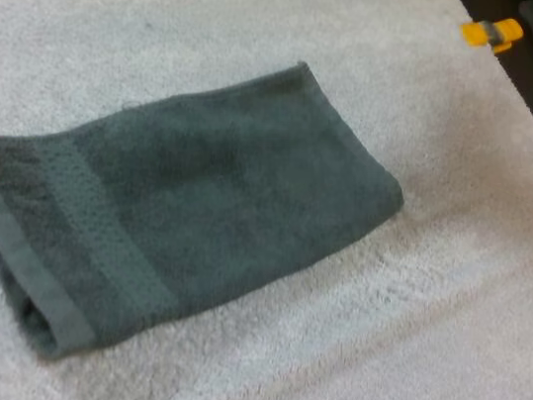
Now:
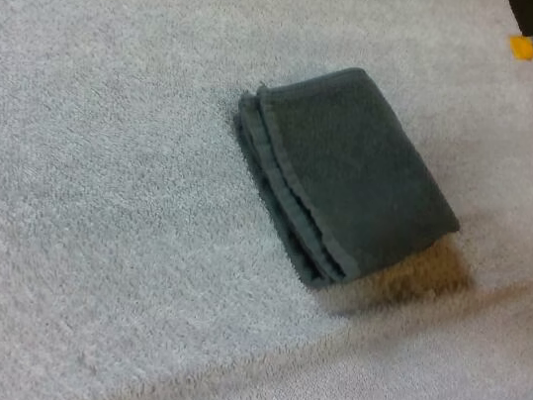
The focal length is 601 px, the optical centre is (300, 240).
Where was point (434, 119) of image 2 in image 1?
[397, 120]
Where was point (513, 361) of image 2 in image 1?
[511, 348]
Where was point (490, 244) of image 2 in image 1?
[471, 234]
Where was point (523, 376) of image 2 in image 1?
[523, 362]
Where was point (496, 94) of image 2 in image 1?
[456, 85]
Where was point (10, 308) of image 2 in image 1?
out of view
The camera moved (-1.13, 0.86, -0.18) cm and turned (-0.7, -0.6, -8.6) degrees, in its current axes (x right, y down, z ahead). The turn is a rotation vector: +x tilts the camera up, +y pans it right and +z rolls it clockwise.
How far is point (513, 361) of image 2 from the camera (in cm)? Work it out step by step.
Match in image 1: (511, 348)
Lens distortion: small
Corrected for the turn = (511, 348) rotated by (0.7, 0.6, 8.6) degrees = (500, 372)
Parallax in x = 500 - 513 = -13 px
Pixels from centre = 500 - 300 = 200 px
Depth = (focal length * move right - pixels from centre * move ahead) / parallax = (601 * (-1.13) - 200 * (-0.18)) / (-13) = (-679.13 - (-36)) / (-13) = -643.13 / (-13) = 49.5 cm
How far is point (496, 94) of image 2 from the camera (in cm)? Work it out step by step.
Match in image 1: (456, 85)
Lens distortion: small
Corrected for the turn = (456, 85) rotated by (0.7, 0.6, 8.6) degrees = (485, 102)
Parallax in x = 485 - 496 = -11 px
Pixels from centre = 485 - 300 = 185 px
Depth = (focal length * move right - pixels from centre * move ahead) / parallax = (601 * (-1.13) - 185 * (-0.18)) / (-11) = (-679.13 - (-33.3)) / (-11) = -645.83 / (-11) = 58.7 cm
